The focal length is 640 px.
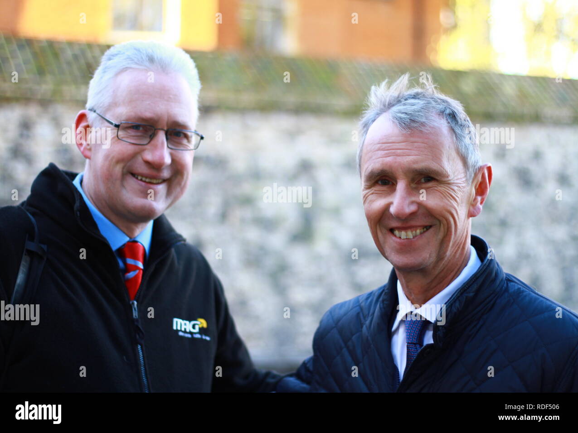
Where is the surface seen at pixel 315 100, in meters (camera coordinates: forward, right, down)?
(9.17, 0.38, -1.65)

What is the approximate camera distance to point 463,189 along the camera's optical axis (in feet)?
7.98

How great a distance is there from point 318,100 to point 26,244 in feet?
23.4

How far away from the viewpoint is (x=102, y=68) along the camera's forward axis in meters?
2.83

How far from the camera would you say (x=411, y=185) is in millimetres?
2411

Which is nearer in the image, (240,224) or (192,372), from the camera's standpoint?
(192,372)

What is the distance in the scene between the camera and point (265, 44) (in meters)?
13.8

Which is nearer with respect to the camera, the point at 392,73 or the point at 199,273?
the point at 199,273

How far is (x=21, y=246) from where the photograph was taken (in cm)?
241

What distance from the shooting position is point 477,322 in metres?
2.32

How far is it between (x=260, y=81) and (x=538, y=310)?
7155 millimetres

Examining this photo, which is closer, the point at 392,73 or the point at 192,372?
the point at 192,372

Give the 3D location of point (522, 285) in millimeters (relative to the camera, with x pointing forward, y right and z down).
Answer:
(2459, 894, 262)

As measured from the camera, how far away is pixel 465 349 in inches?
90.0

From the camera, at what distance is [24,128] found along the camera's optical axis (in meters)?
8.02

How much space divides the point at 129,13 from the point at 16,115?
497cm

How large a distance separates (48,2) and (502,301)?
10.9 m

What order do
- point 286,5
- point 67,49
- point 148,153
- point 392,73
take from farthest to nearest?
point 286,5
point 392,73
point 67,49
point 148,153

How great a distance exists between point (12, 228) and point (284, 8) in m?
12.4

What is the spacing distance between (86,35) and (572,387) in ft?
37.1

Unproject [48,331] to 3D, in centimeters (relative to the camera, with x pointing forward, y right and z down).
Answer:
(241, -90, 43)

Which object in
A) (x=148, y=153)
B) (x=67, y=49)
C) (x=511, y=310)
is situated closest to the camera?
(x=511, y=310)

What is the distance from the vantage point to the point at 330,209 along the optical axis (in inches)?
365
